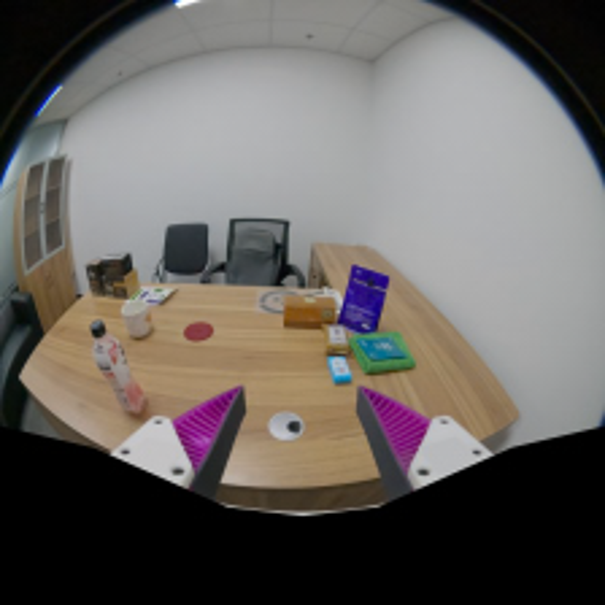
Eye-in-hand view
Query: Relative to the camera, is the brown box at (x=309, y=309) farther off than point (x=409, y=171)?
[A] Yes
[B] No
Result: [B]
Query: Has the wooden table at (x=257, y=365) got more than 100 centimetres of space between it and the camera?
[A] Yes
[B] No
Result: [B]
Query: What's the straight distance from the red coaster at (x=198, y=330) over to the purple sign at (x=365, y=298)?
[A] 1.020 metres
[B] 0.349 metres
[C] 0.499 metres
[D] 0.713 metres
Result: [C]
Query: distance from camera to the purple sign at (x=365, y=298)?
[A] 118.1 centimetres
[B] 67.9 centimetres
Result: [B]
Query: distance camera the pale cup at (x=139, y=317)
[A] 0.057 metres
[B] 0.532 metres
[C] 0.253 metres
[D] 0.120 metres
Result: [B]
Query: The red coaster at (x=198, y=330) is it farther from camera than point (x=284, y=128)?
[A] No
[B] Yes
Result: [A]
